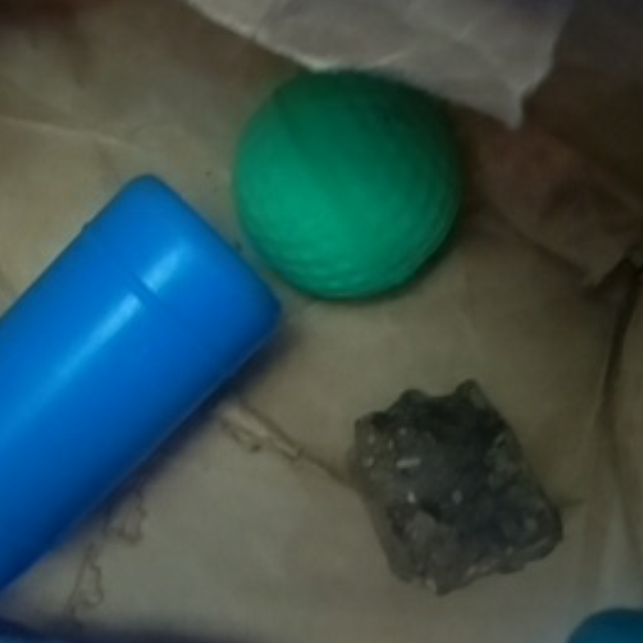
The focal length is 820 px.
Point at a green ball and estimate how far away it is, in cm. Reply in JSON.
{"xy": [348, 161], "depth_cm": 13.4}
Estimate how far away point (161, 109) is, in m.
0.16
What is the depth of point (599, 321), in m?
0.16
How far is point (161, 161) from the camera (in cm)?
15.8
